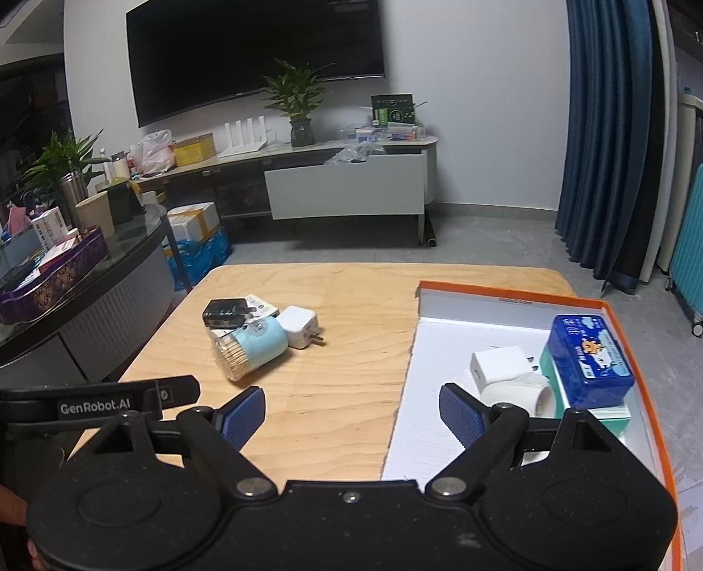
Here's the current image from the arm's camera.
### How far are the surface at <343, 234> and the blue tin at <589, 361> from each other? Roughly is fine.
The distance is about 1334 millimetres.

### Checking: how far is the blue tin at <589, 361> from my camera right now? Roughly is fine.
Approximately 203 millimetres.

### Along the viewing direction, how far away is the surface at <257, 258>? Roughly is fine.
Looks like 1377 millimetres.

